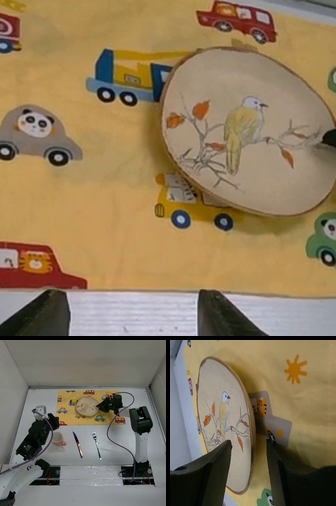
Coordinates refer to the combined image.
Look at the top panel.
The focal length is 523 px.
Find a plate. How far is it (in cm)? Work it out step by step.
Location: (247, 130)
Edges: (165, 89), (335, 174)
Size in pixels = sqrt((335 - 165)^2 + (174 - 89)^2) = 190 px
True size ≈ 19.4 cm
Depth = focal length * true size / size in pixels = 523 * 19.4 / 190 = 53.4 cm
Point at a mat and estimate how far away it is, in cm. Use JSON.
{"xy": [82, 195], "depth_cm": 45.4}
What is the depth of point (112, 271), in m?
0.434
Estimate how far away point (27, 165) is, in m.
0.450
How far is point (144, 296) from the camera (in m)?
0.434
